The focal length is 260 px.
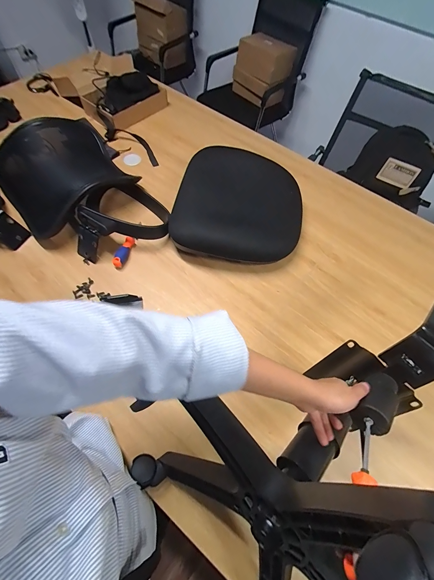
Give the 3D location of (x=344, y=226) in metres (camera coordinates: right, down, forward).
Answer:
(0.492, -0.244, 1.009)

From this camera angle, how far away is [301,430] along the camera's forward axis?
479mm

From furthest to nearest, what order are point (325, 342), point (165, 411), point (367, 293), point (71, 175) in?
point (71, 175)
point (367, 293)
point (325, 342)
point (165, 411)

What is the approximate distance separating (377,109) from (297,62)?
0.904 meters

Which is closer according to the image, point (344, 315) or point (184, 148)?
point (344, 315)

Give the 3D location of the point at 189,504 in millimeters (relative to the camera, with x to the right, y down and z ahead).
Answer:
(-57, 448, 545)

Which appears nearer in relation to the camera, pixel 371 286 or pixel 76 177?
pixel 371 286

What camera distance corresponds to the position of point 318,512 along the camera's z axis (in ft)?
0.905

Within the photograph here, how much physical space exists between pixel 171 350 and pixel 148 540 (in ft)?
1.482

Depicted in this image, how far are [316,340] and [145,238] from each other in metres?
0.596

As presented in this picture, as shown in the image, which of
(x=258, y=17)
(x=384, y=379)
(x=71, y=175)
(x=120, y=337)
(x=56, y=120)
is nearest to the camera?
(x=120, y=337)

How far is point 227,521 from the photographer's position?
21.16 inches

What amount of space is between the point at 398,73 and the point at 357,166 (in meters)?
1.155

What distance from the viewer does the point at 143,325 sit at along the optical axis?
11.04 inches

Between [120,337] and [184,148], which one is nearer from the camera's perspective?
[120,337]

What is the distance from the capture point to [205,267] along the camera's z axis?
2.665 ft

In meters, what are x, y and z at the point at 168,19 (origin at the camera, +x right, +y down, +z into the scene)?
(-0.355, -1.993, 1.923)

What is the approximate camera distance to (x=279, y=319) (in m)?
0.752

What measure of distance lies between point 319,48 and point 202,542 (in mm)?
2465

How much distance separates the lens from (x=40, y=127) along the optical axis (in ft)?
2.993

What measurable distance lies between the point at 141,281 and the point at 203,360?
1.768 feet

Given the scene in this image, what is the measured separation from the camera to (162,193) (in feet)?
3.136

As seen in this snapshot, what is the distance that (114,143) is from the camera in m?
1.117
